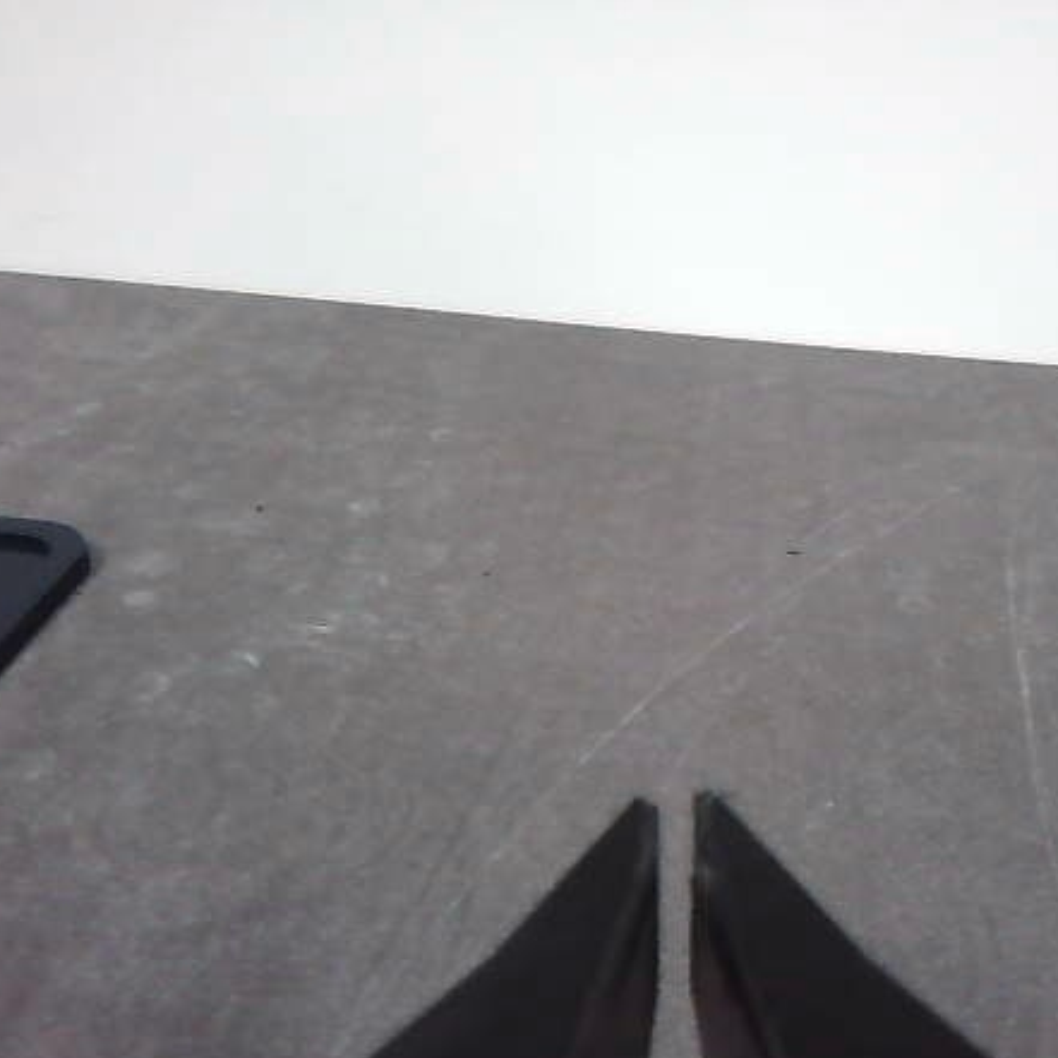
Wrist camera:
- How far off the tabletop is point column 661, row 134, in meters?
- 0.121 metres
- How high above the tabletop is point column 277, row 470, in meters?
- 0.000 metres
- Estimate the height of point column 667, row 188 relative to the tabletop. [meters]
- 0.091 metres
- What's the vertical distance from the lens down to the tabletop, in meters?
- 0.222 metres
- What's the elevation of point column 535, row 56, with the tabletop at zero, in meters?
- 0.155 metres
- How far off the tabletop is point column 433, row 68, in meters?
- 0.143 metres
